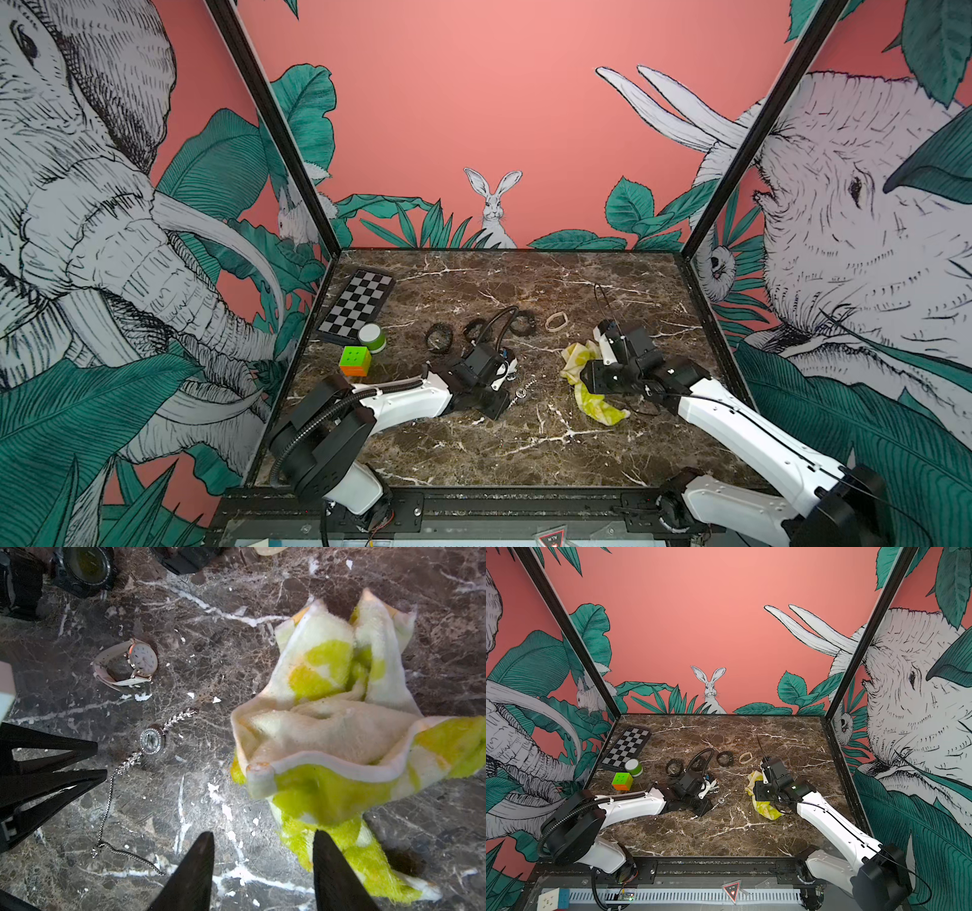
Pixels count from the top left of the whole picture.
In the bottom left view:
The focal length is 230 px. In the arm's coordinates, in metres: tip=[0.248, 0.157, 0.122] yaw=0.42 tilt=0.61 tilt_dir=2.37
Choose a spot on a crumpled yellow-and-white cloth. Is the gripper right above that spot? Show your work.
Crumpled yellow-and-white cloth: at (346, 730)
Spot straight below the gripper: (279, 811)
Gap right in the image: about 0.038 m
Gap up in the image: about 0.042 m
Image right, in the arm's axes = (cos(yaw), sin(yaw)) = (cos(0.42), sin(0.42)) = (0.913, 0.408)
Image up, in the arm's axes = (-sin(yaw), cos(yaw)) = (-0.408, 0.913)
Move = gap right * image right + gap up * image up = 0.038 * (0.913, 0.408) + 0.042 * (-0.408, 0.913) = (0.018, 0.054) m
Target = tip + move = (0.248, 0.157) + (0.018, 0.054) = (0.266, 0.211) m
Length of the move = sqrt(0.018^2 + 0.054^2) = 0.057 m
Lined up (within 0.02 m)? 0.057 >= 0.02, so no
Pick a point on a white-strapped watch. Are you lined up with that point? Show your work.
White-strapped watch: at (143, 659)
Spot straight below the gripper: (279, 811)
Gap right in the image: about -0.145 m
Gap up in the image: about 0.107 m
Image right, in the arm's axes = (cos(yaw), sin(yaw)) = (cos(0.42), sin(0.42)) = (0.913, 0.408)
Image up, in the arm's axes = (-sin(yaw), cos(yaw)) = (-0.408, 0.913)
Move = gap right * image right + gap up * image up = -0.145 * (0.913, 0.408) + 0.107 * (-0.408, 0.913) = (-0.176, 0.039) m
Target = tip + move = (0.248, 0.157) + (-0.176, 0.039) = (0.072, 0.196) m
Length of the move = sqrt((-0.176)^2 + 0.039^2) = 0.180 m
Lined up (within 0.02 m)? 0.180 >= 0.02, so no
